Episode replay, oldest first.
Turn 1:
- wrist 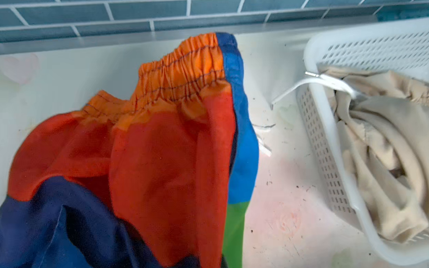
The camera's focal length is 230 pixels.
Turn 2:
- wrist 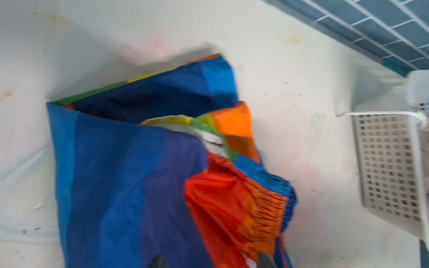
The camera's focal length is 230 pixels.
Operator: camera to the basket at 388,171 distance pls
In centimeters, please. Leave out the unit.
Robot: 40.0
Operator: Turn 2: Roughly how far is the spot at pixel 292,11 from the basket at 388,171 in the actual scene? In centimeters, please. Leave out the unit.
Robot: 30.5
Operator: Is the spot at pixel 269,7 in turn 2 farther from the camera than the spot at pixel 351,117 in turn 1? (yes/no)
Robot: Yes
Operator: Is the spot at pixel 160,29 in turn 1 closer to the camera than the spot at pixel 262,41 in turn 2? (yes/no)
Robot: No
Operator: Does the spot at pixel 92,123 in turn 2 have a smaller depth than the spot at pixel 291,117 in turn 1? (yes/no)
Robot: Yes
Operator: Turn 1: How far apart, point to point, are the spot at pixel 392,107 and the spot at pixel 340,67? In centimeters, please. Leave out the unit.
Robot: 11.3
